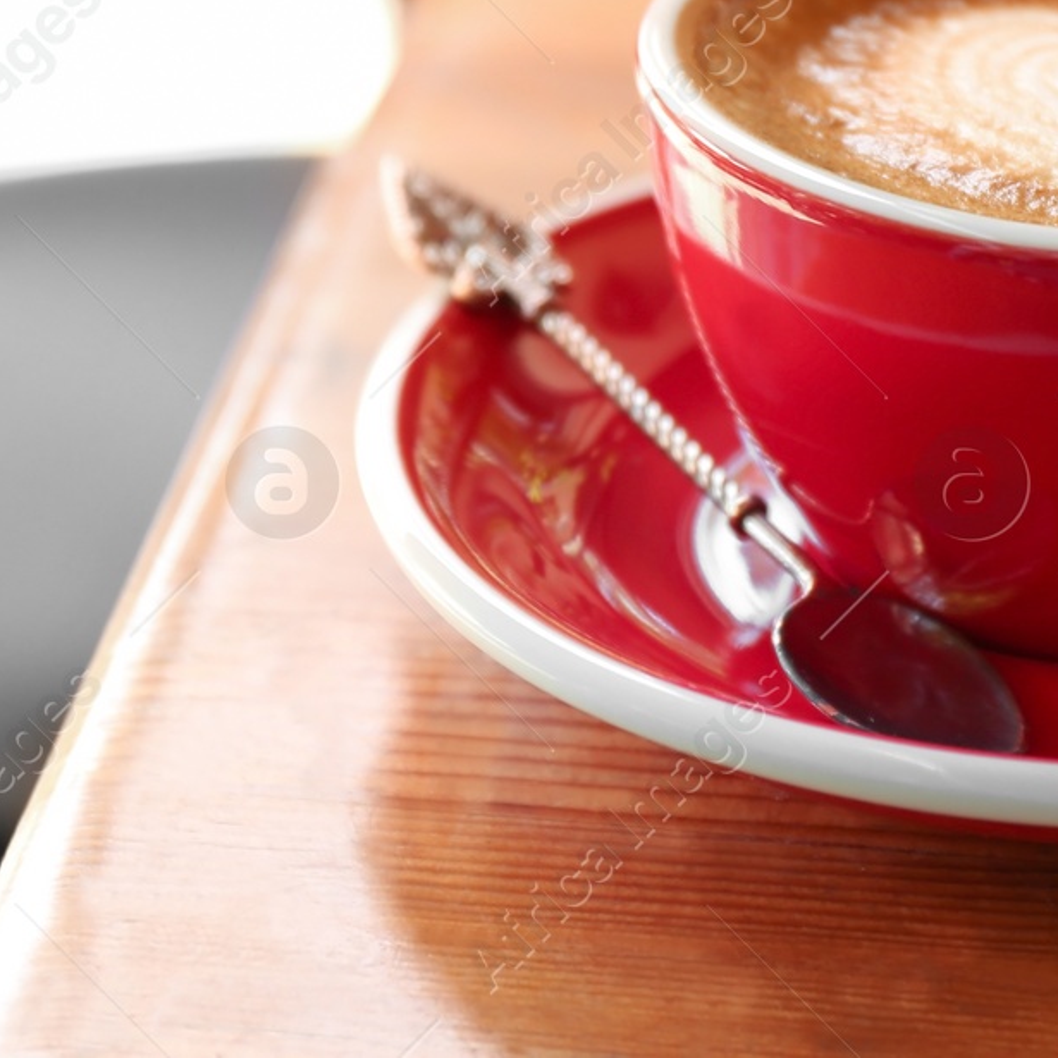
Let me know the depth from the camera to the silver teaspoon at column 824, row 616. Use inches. Roughly 15 inches.
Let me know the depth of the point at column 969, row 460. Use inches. Roughly 15 inches.
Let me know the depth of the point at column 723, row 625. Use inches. Roughly 16 inches.
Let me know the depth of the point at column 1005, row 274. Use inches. Roughly 14 inches.
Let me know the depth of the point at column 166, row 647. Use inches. Roughly 16 inches.
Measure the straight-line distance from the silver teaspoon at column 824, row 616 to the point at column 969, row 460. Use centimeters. Roughly 3 centimeters.
